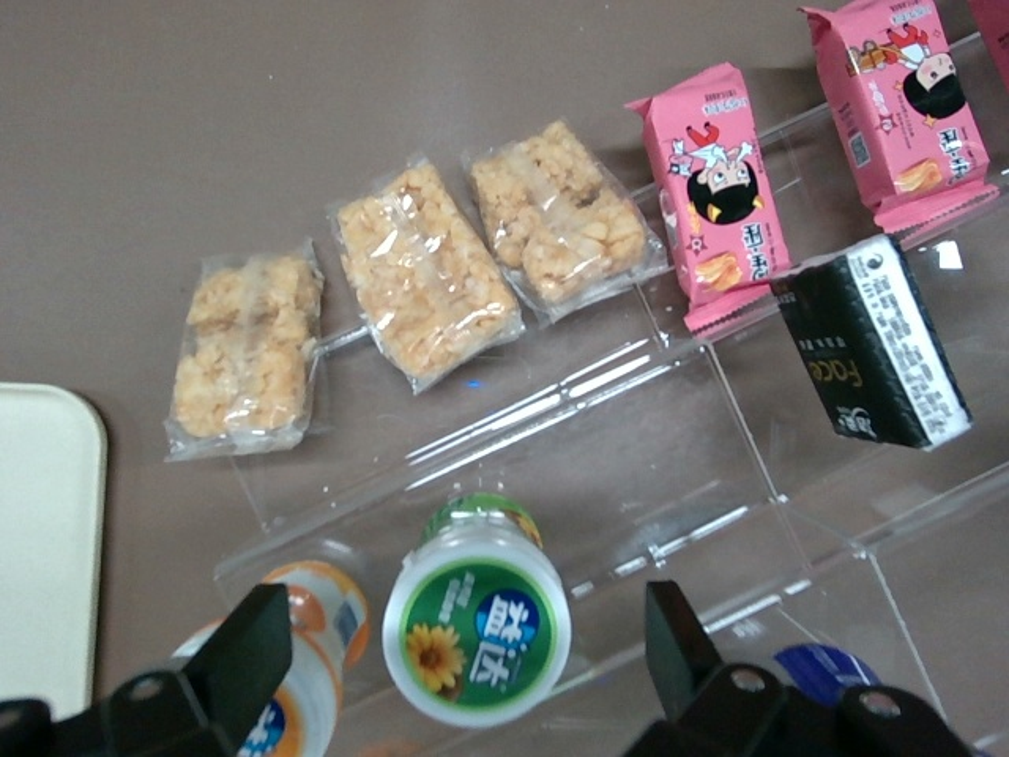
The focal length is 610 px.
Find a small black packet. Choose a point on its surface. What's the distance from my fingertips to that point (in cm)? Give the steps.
Where the fingertips would meet: at (473, 588), depth ≈ 15.5 cm
Small black packet: at (853, 311), depth ≈ 20.9 cm
Ahead = object depth - fingertip depth = 20.9 - 15.5 = 5.4 cm
Right of the fingertips ≈ 12.8 cm
Down from the fingertips ≈ -7.7 cm
Total distance = √(ahead² + right² + down²) = √(5.4² + 12.8² + (-7.7)²) = 15.9 cm
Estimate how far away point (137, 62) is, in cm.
34.6
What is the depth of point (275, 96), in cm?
34.8
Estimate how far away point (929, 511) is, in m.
0.349
